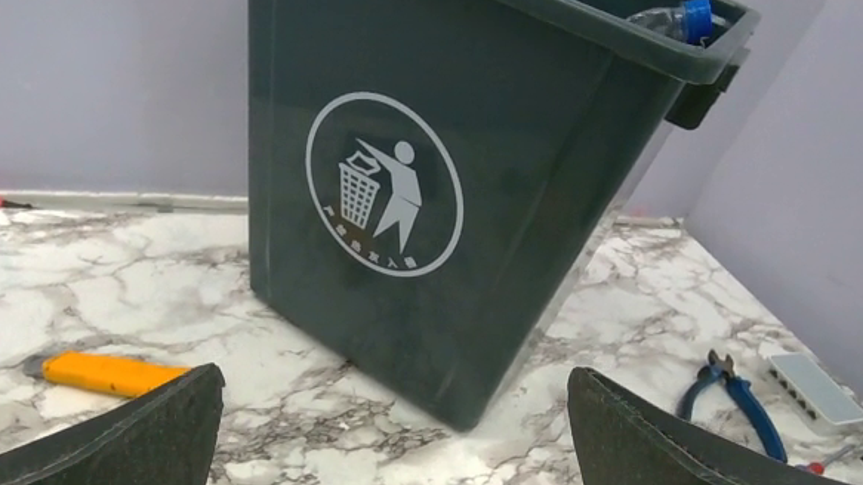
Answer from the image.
Which side of the lighter at 113,374, left or right as the camera sees it, would you poke so that it slides closer to the blue-capped bottle at 690,17?
left
Cropping away the upper part of the picture bit by bit, which of the lighter at 113,374 or the blue-capped bottle at 690,17 is the last to remain?
the lighter
If the lighter at 113,374 were pushed farther away from the gripper in the camera view, which side of the gripper would it end up on, left or right?
left
Which vertical edge of the picture, left or right, is nearest to the blue-capped bottle at 690,17?
right
